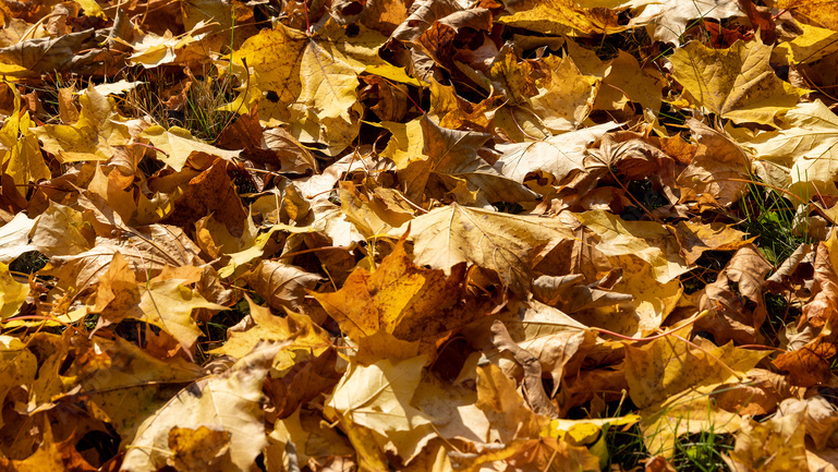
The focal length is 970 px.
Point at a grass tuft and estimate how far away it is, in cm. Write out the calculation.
Pixel: (769, 222)
Edge pixels: (751, 184), (787, 258)
Apparent size = √((787 − 751)² + (258 − 184)²) = 82 px
Physical size ≈ 5.9 cm
Distance = focal length × physical size / apparent size = 970 × 5.9 / 82 = 69.8 cm
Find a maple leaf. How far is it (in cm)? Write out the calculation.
Pixel: (482, 241)
Edge pixels: (388, 232), (571, 237)
Apparent size = √((571 − 388)² + (237 − 232)²) = 183 px
Physical size ≈ 11.8 cm
Distance = focal length × physical size / apparent size = 970 × 11.8 / 183 = 62.5 cm
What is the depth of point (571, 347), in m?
0.600
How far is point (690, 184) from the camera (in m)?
0.707
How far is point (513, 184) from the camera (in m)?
0.698
